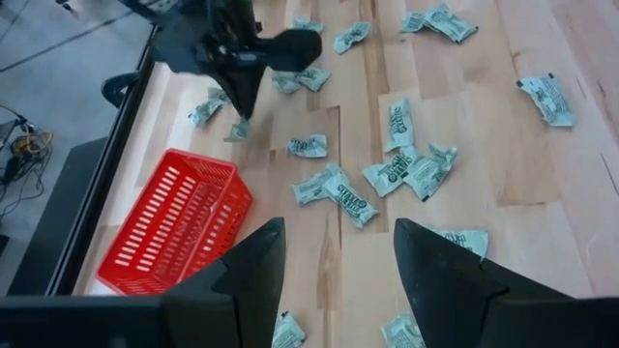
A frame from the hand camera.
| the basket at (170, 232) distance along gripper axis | 22 cm. |
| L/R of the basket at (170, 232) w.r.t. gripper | Left. |
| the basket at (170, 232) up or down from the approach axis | Down. |
